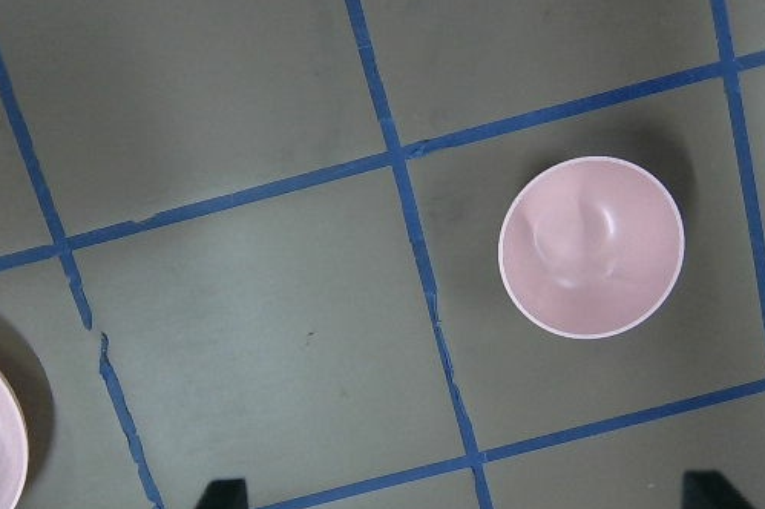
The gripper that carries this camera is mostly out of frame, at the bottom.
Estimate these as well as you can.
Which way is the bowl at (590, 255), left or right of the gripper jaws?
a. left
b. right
b. right
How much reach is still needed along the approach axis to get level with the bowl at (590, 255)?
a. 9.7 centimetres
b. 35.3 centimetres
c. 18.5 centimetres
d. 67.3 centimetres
b. 35.3 centimetres
